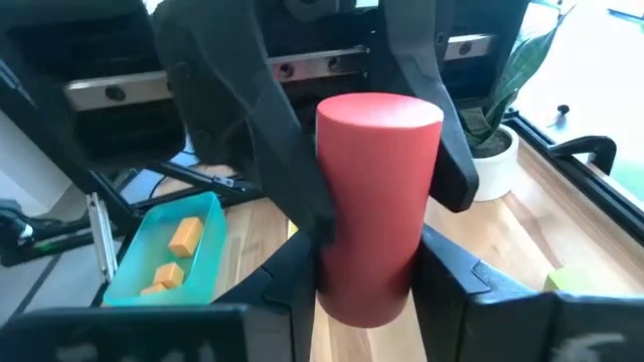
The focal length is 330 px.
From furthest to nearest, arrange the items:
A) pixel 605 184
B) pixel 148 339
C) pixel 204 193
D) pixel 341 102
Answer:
pixel 204 193 > pixel 605 184 > pixel 341 102 > pixel 148 339

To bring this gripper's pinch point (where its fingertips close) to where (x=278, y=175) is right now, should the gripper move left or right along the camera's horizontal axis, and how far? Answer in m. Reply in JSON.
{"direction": "left", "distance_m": 0.023}

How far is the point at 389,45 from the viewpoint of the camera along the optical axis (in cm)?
10.4

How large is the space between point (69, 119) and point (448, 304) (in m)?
0.13

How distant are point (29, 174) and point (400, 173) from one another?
11.104ft

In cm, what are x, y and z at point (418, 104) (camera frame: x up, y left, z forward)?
(2.1, -2.4, 8.6)

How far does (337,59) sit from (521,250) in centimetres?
38.4

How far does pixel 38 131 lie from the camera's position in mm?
474

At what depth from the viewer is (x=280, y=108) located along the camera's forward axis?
3.37 inches

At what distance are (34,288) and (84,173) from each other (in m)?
1.99

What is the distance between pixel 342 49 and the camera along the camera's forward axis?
0.12m

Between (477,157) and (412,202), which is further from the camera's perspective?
(477,157)

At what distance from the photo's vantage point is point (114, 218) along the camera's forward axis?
58.6cm

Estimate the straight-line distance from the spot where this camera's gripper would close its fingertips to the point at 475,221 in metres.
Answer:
0.39

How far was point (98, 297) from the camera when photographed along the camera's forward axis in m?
0.52

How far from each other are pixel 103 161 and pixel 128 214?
1.824ft

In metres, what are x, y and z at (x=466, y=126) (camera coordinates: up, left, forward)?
(0.071, -0.177, 0.415)

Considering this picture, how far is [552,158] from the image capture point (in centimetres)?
48.5

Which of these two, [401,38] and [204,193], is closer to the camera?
[401,38]

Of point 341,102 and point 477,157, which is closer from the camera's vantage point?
point 341,102

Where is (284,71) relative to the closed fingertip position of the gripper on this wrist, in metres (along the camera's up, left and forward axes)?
(0.059, 0.026, 0.010)

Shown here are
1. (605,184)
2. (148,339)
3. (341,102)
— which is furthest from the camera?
(605,184)

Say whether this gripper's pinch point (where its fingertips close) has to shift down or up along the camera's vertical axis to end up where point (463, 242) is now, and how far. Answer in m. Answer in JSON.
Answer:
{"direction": "down", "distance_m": 0.061}

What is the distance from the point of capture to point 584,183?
1.419 ft

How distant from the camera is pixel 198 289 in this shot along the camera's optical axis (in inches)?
16.93

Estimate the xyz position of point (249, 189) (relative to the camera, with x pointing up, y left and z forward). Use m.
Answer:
(-0.014, 0.144, 0.599)
